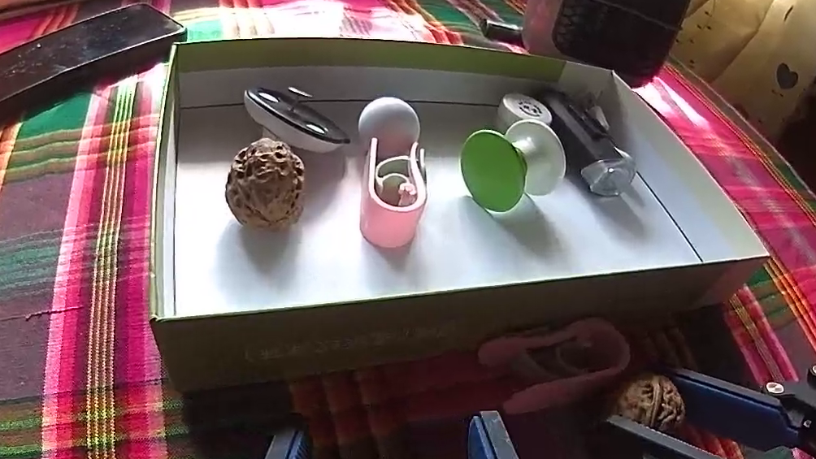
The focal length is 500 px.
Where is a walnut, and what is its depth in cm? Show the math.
Pixel: (264, 180)
Edge pixels: (226, 181), (303, 185)
Size in the image = sqrt((303 - 226)^2 + (185 - 181)^2) = 77 px
Actual size ≈ 2.5 cm
Depth = focal length * actual size / size in the image = 500 * 2.5 / 77 = 16.2 cm
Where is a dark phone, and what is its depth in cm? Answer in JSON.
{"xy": [124, 41], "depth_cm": 22.5}
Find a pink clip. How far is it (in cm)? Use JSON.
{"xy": [395, 192], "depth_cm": 18.2}
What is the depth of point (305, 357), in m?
0.13
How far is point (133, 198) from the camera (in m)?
0.17
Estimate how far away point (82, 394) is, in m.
0.12
